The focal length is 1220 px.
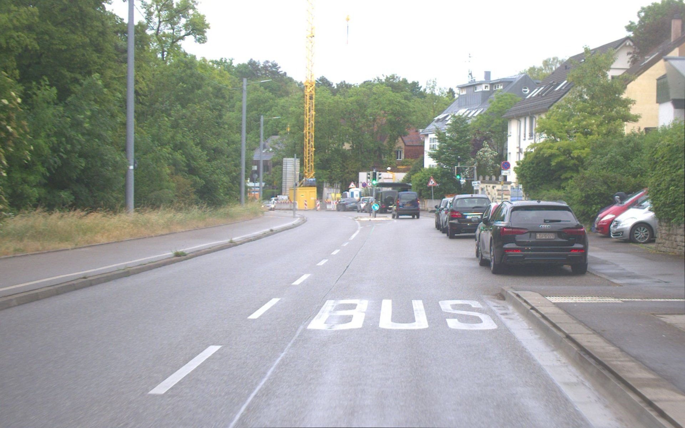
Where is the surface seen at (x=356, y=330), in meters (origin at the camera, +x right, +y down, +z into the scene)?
(0.19, 1.39, 14.13)

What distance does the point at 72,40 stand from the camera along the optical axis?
42474 millimetres

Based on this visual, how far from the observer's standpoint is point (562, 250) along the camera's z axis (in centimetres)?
2318

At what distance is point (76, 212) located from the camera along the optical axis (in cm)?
4066

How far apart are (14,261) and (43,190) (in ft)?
44.9

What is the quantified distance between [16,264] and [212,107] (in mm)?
55659

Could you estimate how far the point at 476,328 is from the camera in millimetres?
14331

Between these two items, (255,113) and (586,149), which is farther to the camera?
(255,113)

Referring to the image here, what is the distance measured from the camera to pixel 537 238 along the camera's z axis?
23.2 m

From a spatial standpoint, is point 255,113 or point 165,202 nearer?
point 165,202

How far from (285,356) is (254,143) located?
6786 cm

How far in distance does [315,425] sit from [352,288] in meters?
12.8

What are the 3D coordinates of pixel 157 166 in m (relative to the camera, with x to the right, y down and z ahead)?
(-7.81, -1.81, 52.10)

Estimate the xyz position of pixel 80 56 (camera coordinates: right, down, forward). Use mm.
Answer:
(-9165, -5364, 43157)

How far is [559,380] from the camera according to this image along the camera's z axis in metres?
10.1

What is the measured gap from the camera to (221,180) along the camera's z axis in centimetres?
6292

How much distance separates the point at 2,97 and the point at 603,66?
36562mm

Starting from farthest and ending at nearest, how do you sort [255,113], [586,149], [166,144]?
[255,113], [166,144], [586,149]

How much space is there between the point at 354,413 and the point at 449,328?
241 inches

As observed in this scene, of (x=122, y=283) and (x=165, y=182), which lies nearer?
(x=122, y=283)

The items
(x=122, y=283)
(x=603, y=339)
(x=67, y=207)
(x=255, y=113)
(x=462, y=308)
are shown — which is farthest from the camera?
(x=255, y=113)

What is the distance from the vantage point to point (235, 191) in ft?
235

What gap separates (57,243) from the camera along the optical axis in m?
30.6
